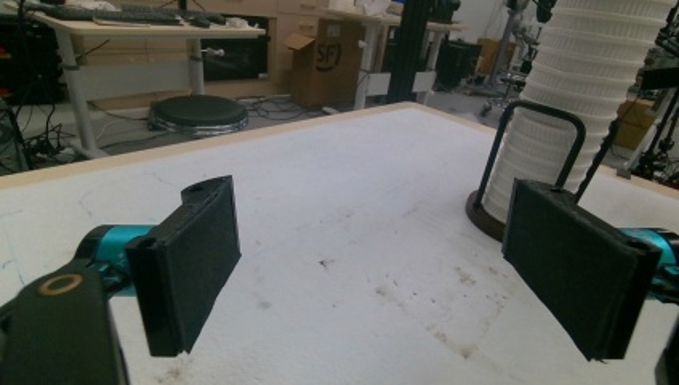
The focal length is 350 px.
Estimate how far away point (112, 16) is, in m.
1.278
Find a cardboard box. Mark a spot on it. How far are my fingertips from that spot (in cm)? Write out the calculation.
Where the fingertips would meet: pixel (369, 215), depth ≈ 11.4 cm
Cardboard box: pixel (638, 116), depth ≈ 267.3 cm
Forward = object depth - fingertip depth = 267.3 - 11.4 = 255.9 cm
Right of the fingertips ≈ 230.5 cm
Down from the fingertips ≈ -59.4 cm
Total distance = √(forward² + right² + down²) = √(255.9² + 230.5² + (-59.4)²) = 349.5 cm
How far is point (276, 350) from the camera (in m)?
0.206
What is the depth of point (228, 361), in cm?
19.6
